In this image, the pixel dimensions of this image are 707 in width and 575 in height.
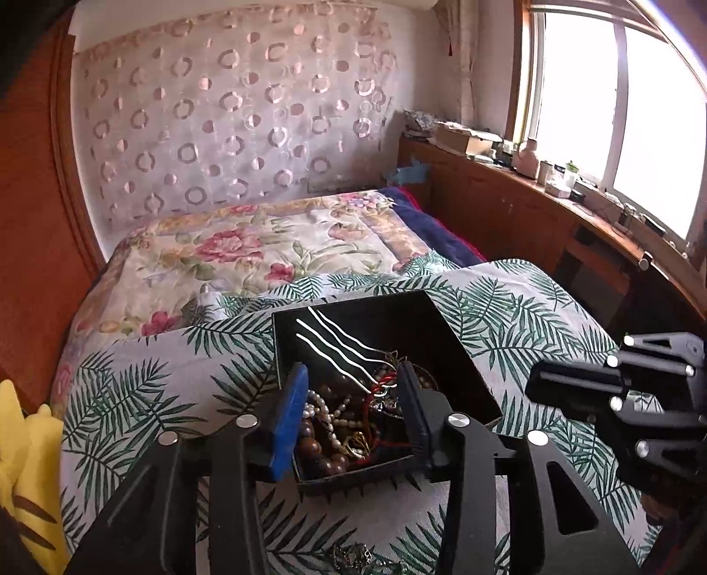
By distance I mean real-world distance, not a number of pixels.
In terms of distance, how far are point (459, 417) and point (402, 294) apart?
14.9cm

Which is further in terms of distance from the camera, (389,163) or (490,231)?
(389,163)

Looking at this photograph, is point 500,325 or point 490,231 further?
point 490,231

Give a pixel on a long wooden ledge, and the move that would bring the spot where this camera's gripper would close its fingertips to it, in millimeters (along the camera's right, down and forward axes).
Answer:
[508,194], offset (820, -593, 1049)

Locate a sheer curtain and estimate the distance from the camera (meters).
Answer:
(229,115), 1.330 meters

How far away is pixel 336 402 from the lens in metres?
0.19

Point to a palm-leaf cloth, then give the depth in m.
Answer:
(520,300), 0.310 m

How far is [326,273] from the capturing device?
2.556 ft

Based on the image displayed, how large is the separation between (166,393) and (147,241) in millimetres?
1030

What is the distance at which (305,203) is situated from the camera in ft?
4.03

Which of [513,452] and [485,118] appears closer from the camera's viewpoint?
[513,452]

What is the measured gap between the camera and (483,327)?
10.74 inches

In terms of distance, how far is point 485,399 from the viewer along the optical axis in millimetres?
154

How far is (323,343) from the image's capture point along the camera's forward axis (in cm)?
19.8

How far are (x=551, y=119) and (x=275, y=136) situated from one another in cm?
190.5

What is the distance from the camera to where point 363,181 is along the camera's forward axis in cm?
200.0

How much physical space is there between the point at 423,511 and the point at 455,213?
1.72 m

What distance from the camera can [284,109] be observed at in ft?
4.77

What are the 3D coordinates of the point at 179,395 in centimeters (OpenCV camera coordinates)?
(-15.4, 8.3, 19.4)

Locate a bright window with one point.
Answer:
(618, 111)

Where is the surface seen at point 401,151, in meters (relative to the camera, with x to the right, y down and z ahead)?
(0.390, -1.184, 1.903)
